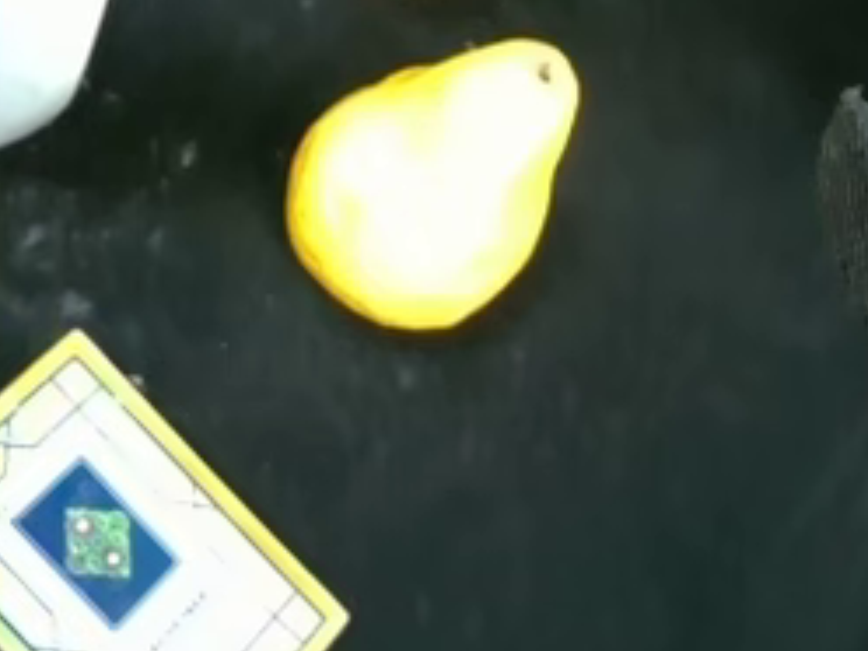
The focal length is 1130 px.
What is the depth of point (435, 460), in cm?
31.0
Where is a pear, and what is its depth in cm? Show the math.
Location: (428, 155)
Opposite edges: (380, 324), (460, 56)
Apparent span = √((460 - 380)² + (324 - 56)²) = 280 px
True span ≈ 7.4 cm
Depth = focal length · true span / apparent span = 1130 · 7.4 / 280 = 29.9 cm
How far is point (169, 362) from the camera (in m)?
0.297
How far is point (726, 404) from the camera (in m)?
0.347
